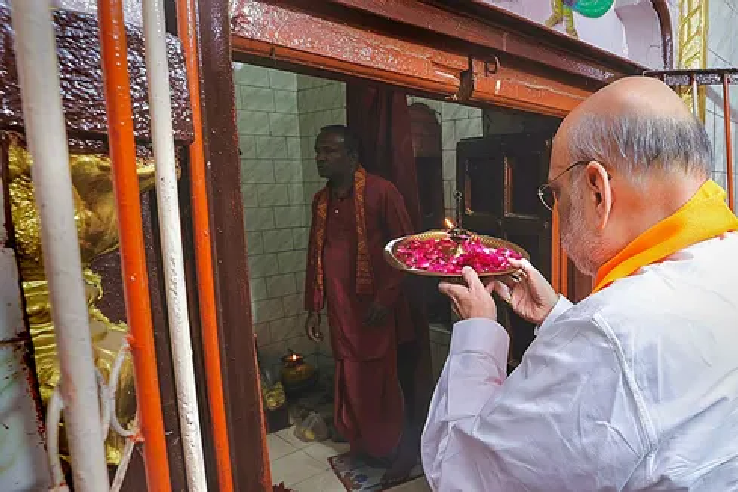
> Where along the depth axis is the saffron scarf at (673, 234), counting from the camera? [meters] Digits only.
0.663
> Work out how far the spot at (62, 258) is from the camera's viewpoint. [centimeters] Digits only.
43.9
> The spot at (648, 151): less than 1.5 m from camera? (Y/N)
Y
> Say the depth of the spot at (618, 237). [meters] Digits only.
0.707
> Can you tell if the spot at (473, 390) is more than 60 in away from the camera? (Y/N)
N
